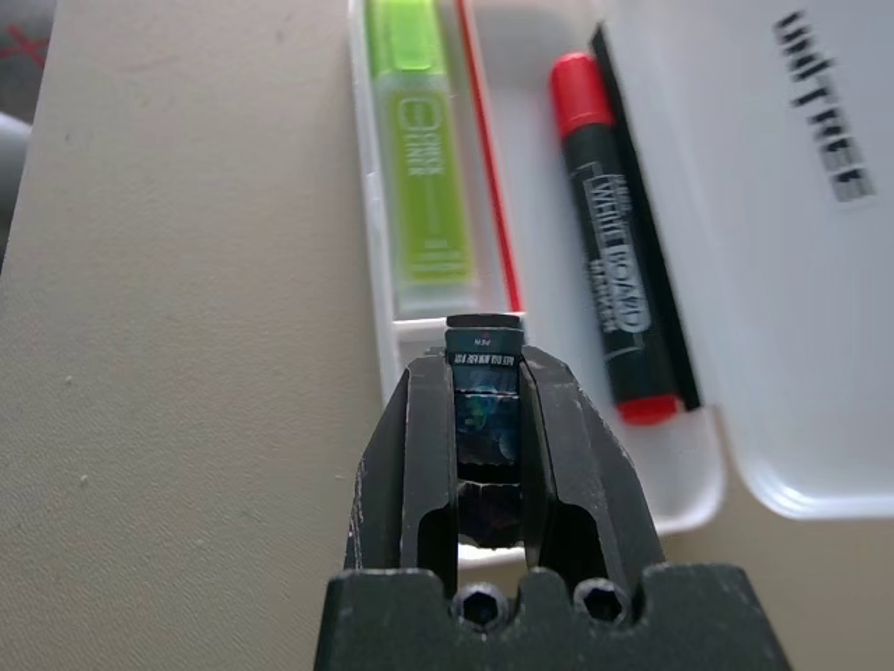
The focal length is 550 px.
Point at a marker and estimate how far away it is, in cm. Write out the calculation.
Position in the image: (637, 362)
Opposite edges: (585, 245), (637, 233)
Size in pixels = sqrt((637 - 585)^2 + (245 - 233)^2) = 53 px
Real size: about 1.5 cm
Depth = focal length * real size / size in pixels = 550 * 1.5 / 53 = 15.6 cm
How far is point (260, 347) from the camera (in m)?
0.158
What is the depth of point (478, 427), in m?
0.104
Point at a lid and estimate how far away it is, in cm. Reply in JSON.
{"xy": [761, 105], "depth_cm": 14.9}
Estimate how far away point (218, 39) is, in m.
0.188
